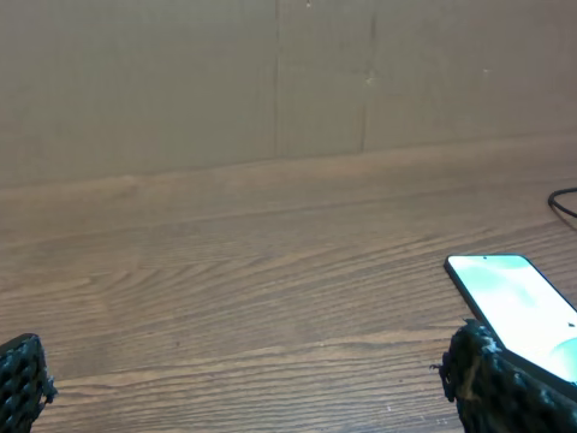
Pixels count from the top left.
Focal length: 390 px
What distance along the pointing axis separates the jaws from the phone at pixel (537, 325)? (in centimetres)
16.1 cm
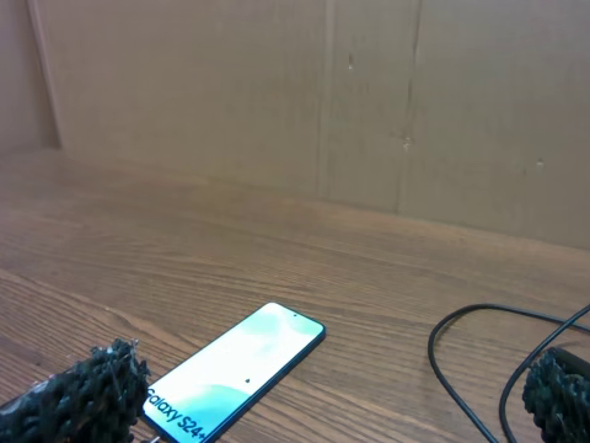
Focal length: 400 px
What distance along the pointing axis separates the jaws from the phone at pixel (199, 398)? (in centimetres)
14.6 cm
